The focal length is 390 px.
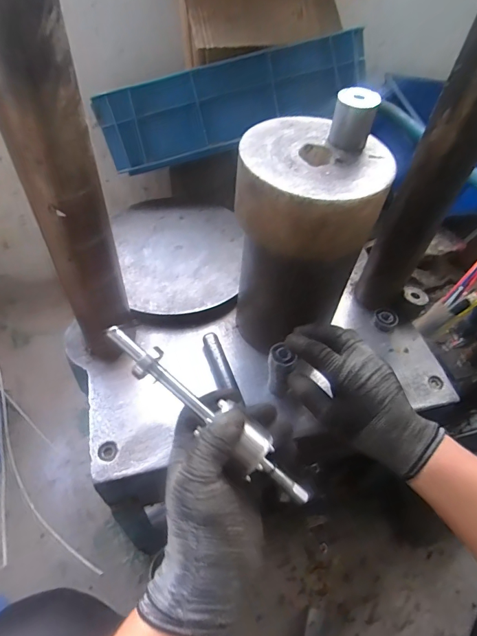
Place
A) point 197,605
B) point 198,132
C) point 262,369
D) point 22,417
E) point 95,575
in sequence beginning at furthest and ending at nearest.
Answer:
point 22,417 → point 95,575 → point 198,132 → point 262,369 → point 197,605

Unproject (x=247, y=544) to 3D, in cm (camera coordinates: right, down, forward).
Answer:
(0.7, 16.1, 27.9)

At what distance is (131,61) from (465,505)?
0.838 meters

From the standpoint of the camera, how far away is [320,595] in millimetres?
715

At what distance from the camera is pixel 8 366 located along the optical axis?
3.142 feet

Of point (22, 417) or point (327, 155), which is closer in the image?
point (327, 155)

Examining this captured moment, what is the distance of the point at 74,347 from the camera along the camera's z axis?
0.510 meters

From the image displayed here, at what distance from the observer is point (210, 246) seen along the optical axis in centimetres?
62.0

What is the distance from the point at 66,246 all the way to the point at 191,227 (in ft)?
0.982

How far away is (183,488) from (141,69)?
75.2cm

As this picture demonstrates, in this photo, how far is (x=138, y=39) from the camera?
0.697 meters

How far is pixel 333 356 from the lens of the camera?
39.4 cm

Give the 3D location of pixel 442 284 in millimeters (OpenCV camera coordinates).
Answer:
(379, -62, 728)

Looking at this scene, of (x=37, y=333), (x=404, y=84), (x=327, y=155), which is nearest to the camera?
(x=327, y=155)

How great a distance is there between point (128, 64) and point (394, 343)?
0.678 meters

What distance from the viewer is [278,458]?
0.328 m

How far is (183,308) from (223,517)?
1.037ft

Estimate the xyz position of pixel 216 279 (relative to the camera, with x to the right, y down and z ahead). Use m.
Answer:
(-0.032, -0.057, 0.576)

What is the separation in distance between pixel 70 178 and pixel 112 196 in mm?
693

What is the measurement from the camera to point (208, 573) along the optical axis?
0.842 feet

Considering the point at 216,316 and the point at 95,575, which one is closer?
the point at 216,316

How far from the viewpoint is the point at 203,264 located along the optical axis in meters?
0.595

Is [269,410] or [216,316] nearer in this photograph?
[269,410]
